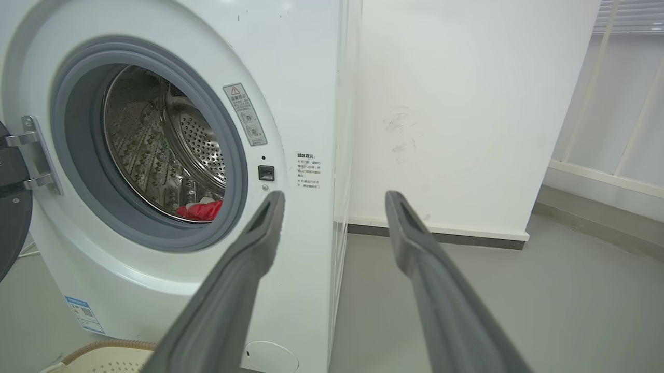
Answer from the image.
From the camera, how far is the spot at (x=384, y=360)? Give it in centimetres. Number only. 59.6
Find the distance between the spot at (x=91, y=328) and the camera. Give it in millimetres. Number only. 588
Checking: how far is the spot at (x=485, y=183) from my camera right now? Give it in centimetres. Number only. 90.3
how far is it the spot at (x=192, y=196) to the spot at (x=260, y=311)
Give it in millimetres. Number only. 458
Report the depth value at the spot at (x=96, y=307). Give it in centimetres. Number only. 54.2
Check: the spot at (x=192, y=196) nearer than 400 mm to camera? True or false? false
